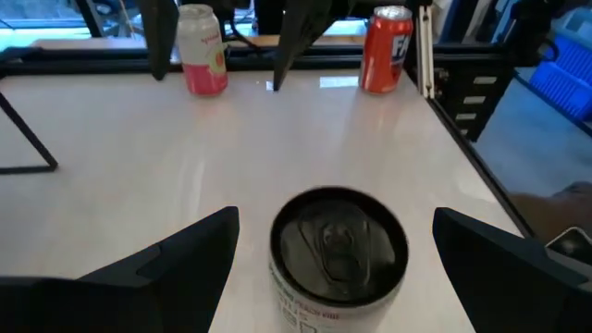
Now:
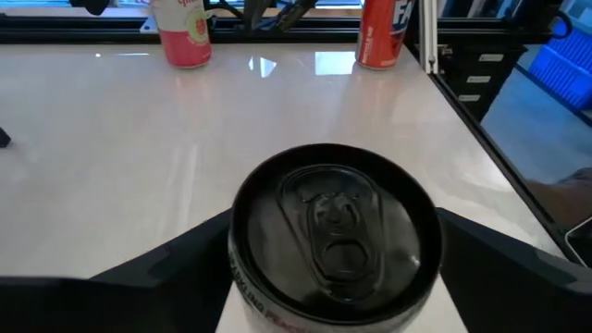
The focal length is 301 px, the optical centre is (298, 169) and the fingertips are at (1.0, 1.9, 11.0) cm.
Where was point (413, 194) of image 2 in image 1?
[392, 224]
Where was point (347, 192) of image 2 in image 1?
[346, 222]
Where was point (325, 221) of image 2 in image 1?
[330, 242]
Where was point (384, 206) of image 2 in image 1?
[371, 232]
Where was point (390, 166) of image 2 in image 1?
[377, 204]
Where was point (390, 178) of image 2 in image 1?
[377, 212]
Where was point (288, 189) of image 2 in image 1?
[305, 219]
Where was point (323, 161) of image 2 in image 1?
[331, 198]
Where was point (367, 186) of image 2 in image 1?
[360, 217]
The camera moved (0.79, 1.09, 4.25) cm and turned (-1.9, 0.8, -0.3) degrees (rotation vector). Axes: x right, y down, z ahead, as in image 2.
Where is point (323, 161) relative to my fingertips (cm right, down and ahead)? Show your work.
Same point in image 1: (331, 198)
Lens distortion: small
Without the rotation = (331, 198) rotated by (1.9, -0.8, 0.3) degrees = (327, 188)
Disparity in y = 188 - 161 = 27 px
Pixels from centre = 188 - 169 = 19 px
Depth = (focal length * move down - pixels from centre * move ahead) / disparity = (301 * 1.09 - 19 * 4.25) / 27 = (328.09 - 80.75) / 27 = 247.34 / 27 = 9.2 cm
Right of the camera = (x - centre x) * depth / focal length = (323 - 298) * 9.2 / 301 = 0.8 cm
Down from the camera = (y - centre y) * depth / focal length = (161 - 169) * 9.2 / 301 = -0.2 cm
Offset = (right, down, depth) - fingertips = (0.8, -0.2, 9.2) - (1.0, 1.9, 11.0) = (-0.2, -2.1, -1.8) cm
Would closing now pinch that exact spot? no
